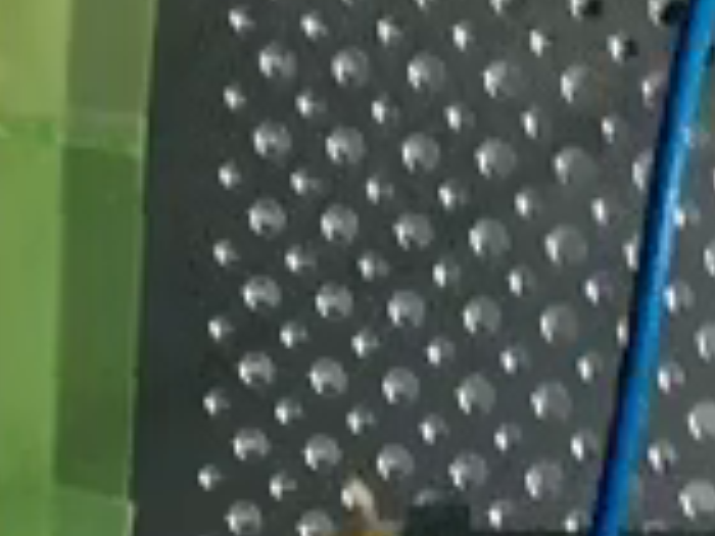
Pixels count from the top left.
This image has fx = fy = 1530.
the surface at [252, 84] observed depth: 16 inches
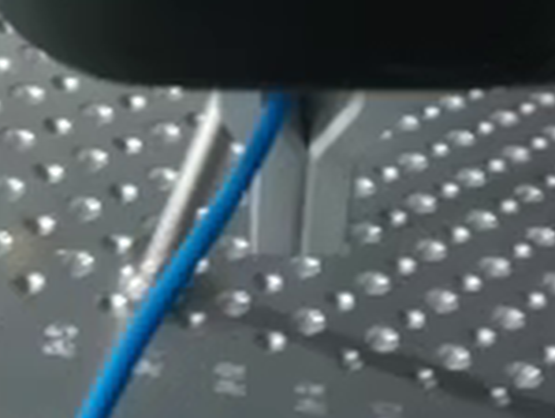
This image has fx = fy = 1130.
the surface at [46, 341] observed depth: 10 inches
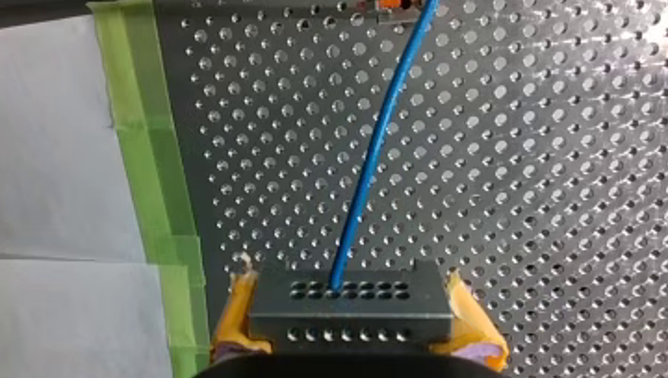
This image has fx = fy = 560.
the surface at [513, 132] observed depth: 16 inches
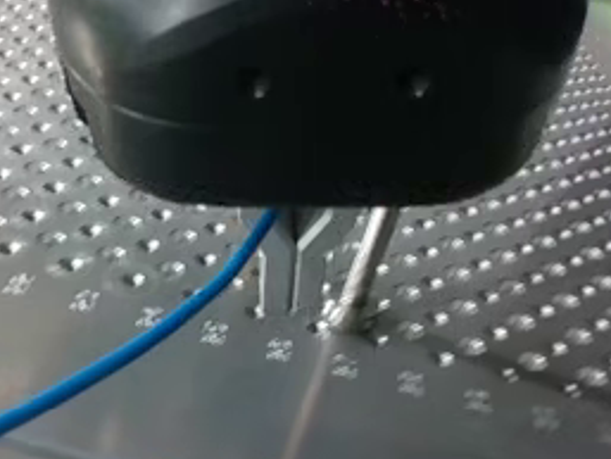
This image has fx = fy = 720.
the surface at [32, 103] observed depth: 12 inches
